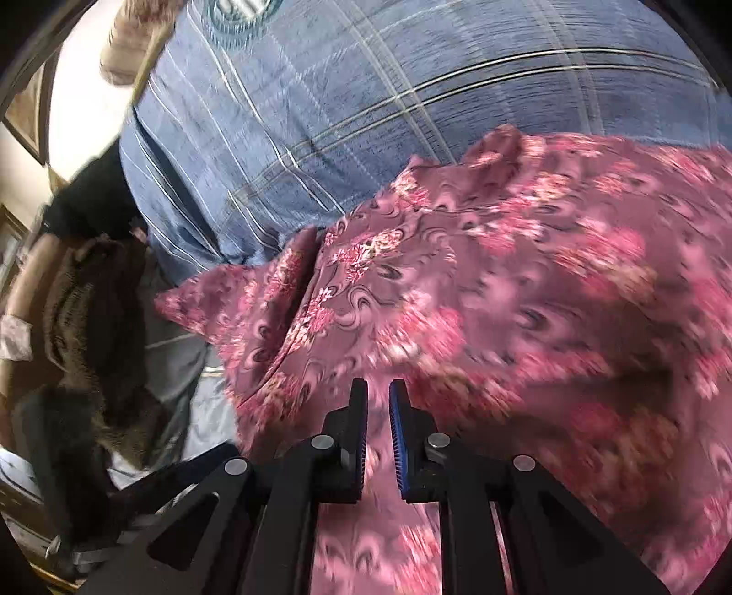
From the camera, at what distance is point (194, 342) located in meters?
0.378

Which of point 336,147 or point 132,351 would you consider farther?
point 132,351

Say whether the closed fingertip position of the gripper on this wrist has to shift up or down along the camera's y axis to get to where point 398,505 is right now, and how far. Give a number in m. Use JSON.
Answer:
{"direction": "down", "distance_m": 0.041}

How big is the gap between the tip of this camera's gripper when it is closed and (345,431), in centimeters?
4.3

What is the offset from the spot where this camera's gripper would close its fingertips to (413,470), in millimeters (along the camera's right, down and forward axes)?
(11, 8, -58)

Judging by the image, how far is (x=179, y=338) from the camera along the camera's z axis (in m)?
0.377

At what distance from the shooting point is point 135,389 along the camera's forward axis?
306 mm

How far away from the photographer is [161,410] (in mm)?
324

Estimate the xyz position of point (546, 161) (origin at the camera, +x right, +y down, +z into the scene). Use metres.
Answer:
(0.130, -0.112, 0.155)

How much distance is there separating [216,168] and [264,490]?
0.394m

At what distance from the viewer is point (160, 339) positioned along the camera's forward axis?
0.369 meters

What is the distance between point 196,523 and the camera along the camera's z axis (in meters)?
0.047

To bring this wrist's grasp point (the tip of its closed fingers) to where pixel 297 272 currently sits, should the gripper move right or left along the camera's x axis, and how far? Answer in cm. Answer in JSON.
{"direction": "left", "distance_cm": 7.1}

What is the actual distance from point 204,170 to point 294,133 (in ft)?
0.538

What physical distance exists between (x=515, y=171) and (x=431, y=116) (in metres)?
0.098

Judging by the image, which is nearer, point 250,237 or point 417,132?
point 417,132

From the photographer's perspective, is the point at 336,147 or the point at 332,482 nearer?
the point at 332,482

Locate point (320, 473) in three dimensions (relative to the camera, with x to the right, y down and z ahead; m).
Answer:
(-0.015, 0.047, 0.072)

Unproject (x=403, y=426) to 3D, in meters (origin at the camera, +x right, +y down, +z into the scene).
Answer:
(0.011, 0.038, 0.088)

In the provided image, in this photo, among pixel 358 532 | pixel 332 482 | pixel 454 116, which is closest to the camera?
pixel 332 482

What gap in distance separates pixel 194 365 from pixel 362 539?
1.246ft

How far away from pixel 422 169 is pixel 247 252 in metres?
0.288

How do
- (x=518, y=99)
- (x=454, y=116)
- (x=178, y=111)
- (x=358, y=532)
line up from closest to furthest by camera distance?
(x=358, y=532) < (x=518, y=99) < (x=454, y=116) < (x=178, y=111)

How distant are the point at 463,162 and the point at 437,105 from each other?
0.066 m

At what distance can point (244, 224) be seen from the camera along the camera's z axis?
360 millimetres

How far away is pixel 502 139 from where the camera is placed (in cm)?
16.8

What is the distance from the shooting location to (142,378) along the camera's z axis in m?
0.323
